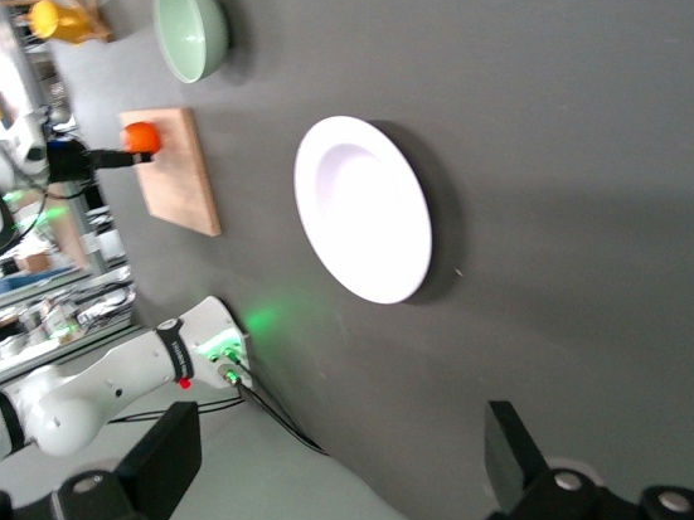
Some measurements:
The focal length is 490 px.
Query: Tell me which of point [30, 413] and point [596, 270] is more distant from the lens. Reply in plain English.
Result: That would be point [30, 413].
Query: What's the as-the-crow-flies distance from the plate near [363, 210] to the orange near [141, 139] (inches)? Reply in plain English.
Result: It comes to 22.2 in.
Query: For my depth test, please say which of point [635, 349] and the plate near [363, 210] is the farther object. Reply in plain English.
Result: The plate near [363, 210] is deeper.
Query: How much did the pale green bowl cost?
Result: I can't tell from the image.
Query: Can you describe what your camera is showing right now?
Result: A grey tabletop holds a white plate, a pale green bowl, a yellow cup and a wooden board, with a white robot arm and a second gripper holding something round and orange over the board.
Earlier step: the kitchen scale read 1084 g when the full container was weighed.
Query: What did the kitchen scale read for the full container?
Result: 1084 g
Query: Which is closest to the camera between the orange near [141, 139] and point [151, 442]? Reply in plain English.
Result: point [151, 442]
